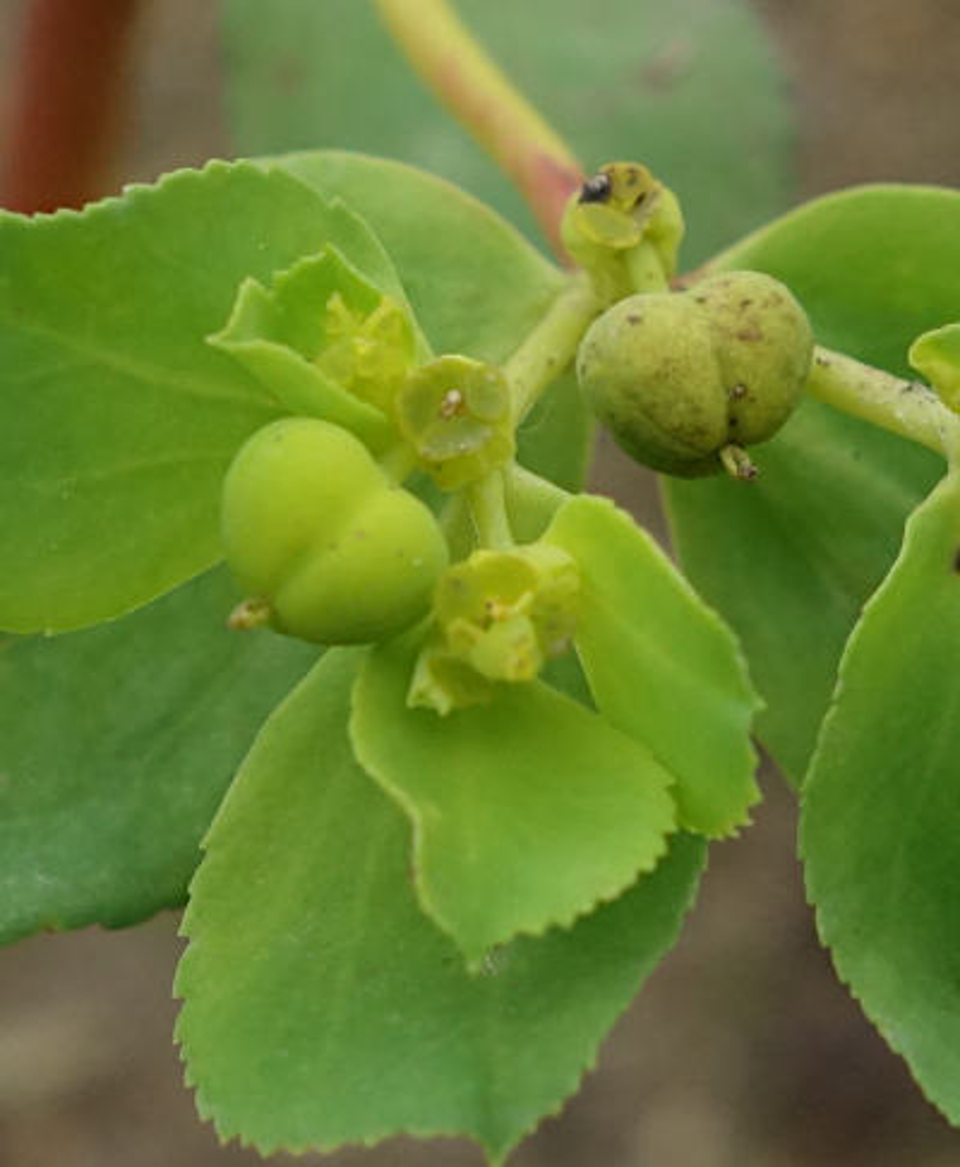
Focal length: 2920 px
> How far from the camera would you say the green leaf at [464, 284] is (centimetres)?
5.2 cm
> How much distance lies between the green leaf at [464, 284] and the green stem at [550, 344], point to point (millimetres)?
4 mm
